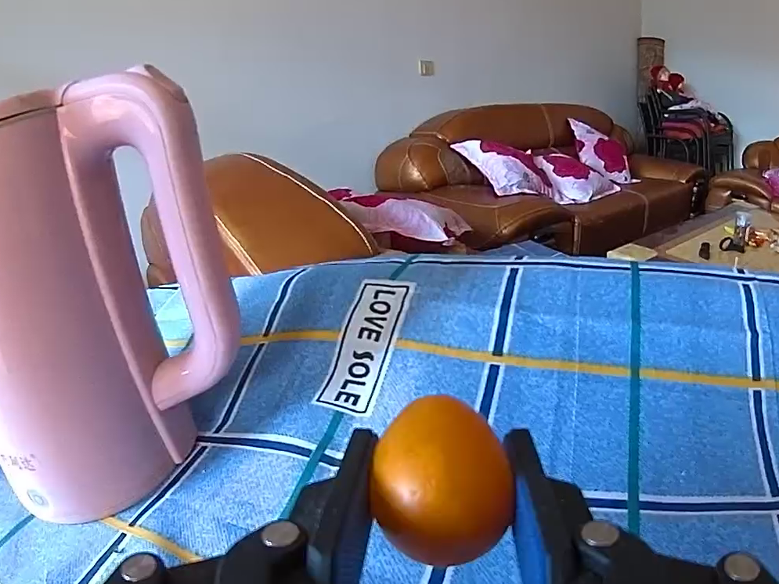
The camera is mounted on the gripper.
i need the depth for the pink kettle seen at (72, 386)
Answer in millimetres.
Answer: roughly 176 mm
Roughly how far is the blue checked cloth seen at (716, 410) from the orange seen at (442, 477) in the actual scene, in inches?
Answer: roughly 7.9 in
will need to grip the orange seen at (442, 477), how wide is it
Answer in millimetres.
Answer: roughly 32 mm
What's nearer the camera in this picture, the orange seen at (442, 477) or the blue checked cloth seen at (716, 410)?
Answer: the orange
